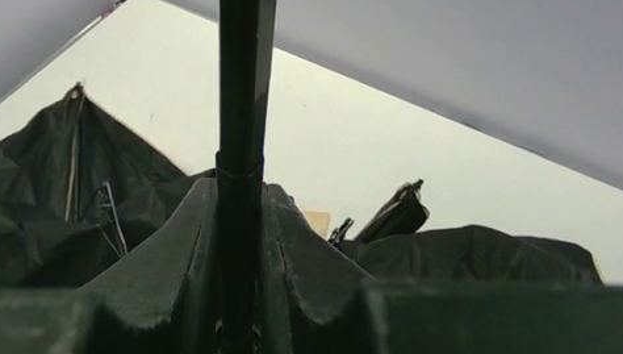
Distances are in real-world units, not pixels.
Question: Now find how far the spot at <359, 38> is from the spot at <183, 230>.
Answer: about 63.3cm

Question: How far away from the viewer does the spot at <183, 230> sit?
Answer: about 10.4cm

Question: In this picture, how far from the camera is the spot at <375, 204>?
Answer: about 64.1cm

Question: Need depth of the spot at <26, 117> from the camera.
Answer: about 69.9cm

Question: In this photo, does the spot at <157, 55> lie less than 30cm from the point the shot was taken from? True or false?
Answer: false

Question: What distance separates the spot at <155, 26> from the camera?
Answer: about 80.9cm

